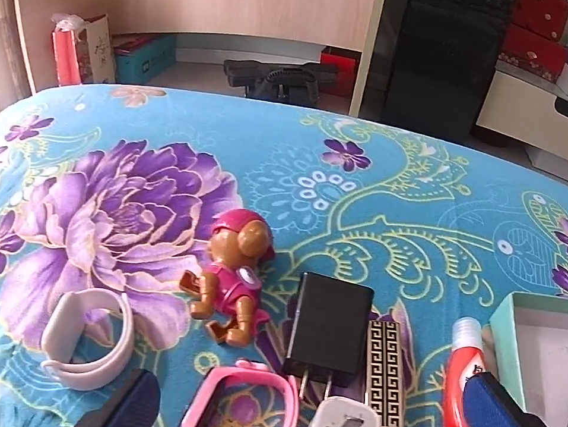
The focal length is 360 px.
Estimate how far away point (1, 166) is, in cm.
26.6
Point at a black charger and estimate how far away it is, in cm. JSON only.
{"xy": [332, 334], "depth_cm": 18.1}
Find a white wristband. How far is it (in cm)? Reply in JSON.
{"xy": [88, 340], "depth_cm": 18.1}
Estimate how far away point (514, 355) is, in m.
0.177
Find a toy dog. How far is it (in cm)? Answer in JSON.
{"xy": [231, 275], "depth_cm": 19.8}
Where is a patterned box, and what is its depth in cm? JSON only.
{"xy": [388, 382], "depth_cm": 18.0}
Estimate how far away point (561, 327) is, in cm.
22.2
